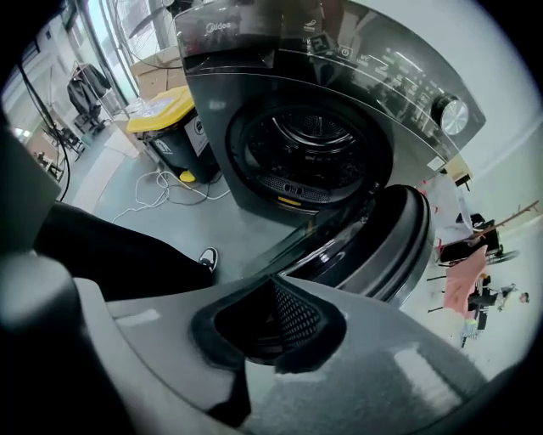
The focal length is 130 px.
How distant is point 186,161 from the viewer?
60.6 cm

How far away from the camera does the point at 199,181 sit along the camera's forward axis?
803mm

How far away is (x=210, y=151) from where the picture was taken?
732 millimetres

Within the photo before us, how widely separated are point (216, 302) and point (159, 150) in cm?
84.4

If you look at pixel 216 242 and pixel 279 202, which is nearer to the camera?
pixel 279 202

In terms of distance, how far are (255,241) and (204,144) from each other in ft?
2.133

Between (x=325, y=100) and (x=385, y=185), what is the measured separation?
0.260 metres

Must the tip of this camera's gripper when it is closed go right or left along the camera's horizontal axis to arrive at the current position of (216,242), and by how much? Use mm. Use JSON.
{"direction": "left", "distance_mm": 318}

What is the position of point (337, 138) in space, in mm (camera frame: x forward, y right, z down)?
(606, 368, -416)

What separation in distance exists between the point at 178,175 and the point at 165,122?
19.42 inches

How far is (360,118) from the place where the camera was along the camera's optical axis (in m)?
0.164

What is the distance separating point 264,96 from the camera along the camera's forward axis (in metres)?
0.180

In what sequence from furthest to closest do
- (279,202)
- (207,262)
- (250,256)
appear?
1. (250,256)
2. (207,262)
3. (279,202)

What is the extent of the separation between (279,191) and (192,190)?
665 mm

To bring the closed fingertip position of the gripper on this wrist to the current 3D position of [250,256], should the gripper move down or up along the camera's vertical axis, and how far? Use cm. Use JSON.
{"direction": "down", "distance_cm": 19.8}

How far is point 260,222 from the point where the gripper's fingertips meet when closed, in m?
0.687

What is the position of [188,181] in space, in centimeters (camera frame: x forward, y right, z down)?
(78.4, -56.9, -21.9)

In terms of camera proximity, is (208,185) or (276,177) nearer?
(276,177)

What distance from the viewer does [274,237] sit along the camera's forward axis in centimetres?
76.7

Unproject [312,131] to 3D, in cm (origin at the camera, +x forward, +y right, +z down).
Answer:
(64.5, 23.9, -47.1)

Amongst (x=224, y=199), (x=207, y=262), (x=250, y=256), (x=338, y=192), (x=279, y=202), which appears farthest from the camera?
(x=224, y=199)

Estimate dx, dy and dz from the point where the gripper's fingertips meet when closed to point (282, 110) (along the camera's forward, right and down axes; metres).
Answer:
(0.092, 0.027, -0.243)

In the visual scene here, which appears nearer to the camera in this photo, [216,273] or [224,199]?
[216,273]

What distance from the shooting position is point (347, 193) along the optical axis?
1.356ft

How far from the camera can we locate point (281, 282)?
0.313ft

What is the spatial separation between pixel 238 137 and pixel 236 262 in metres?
0.638

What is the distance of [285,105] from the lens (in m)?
0.188
